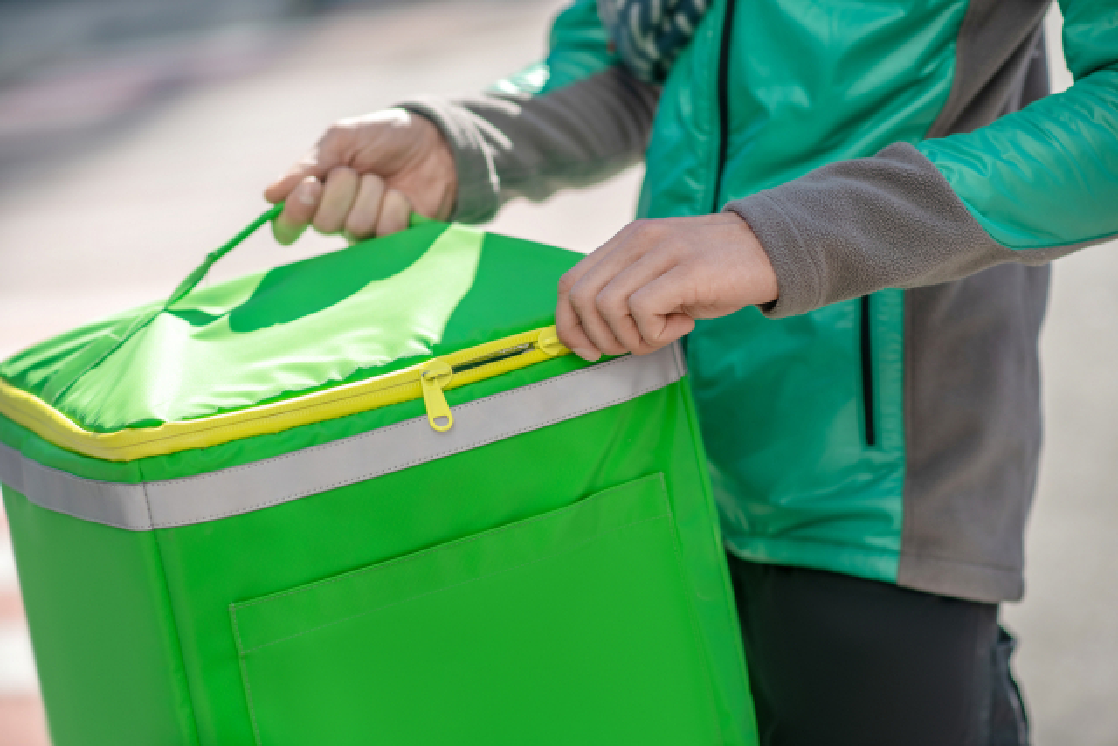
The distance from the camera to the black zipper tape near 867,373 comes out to 1028 mm.
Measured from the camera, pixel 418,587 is 914 mm away.
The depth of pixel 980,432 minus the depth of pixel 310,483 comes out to 144 mm.
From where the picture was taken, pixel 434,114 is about 1146 mm away.
